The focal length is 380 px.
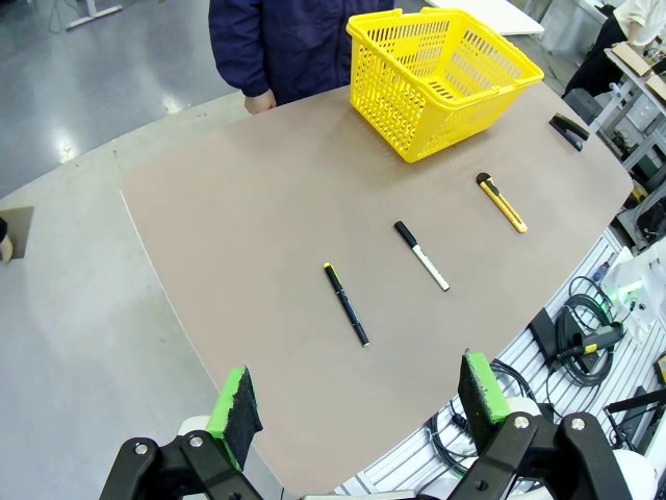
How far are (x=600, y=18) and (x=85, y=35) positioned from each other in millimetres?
4376

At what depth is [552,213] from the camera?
710 mm

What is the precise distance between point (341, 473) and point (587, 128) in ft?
3.692

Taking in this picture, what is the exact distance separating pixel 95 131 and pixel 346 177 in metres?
1.706

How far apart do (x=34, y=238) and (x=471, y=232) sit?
67.95 inches

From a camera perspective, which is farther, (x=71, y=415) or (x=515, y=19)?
(x=515, y=19)

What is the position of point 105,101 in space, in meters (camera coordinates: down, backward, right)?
(-0.870, -1.757, -1.289)

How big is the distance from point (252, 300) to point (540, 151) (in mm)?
747

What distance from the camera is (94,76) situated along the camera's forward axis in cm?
184.1

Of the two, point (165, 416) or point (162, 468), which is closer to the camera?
point (162, 468)

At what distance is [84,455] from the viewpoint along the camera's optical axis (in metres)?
1.020

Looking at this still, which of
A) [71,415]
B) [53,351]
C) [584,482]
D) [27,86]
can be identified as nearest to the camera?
[584,482]

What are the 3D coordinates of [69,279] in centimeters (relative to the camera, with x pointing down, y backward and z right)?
(10.4, -128.2, -107.5)

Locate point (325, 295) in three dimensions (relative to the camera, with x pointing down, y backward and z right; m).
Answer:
(0.059, -0.540, -0.009)

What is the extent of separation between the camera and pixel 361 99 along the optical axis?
673mm

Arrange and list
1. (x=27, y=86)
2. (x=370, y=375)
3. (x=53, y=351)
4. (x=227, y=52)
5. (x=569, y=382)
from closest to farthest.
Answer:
1. (x=370, y=375)
2. (x=569, y=382)
3. (x=227, y=52)
4. (x=53, y=351)
5. (x=27, y=86)

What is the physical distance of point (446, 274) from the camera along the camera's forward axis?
59.3cm

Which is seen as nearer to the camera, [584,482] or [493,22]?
[584,482]

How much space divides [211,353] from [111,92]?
2042 millimetres

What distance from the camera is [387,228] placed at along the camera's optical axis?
2.005ft

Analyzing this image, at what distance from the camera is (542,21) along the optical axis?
9.669 feet

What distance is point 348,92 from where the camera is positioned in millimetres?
747

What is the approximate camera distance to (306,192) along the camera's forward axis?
24.21 inches
